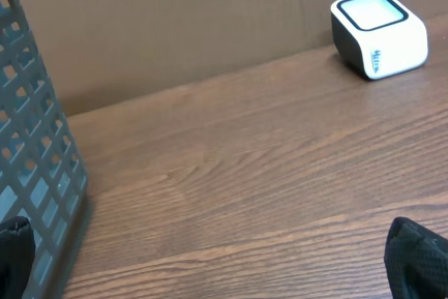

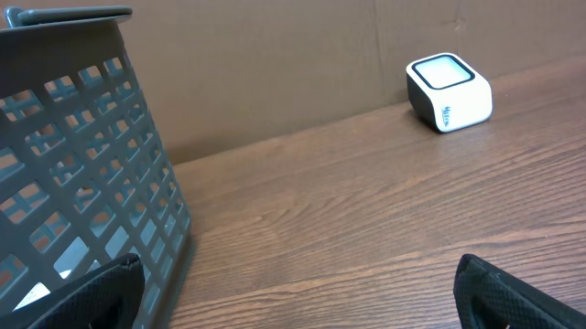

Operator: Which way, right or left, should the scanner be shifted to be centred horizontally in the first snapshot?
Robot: left
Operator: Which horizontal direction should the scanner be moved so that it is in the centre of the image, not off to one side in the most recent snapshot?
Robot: left
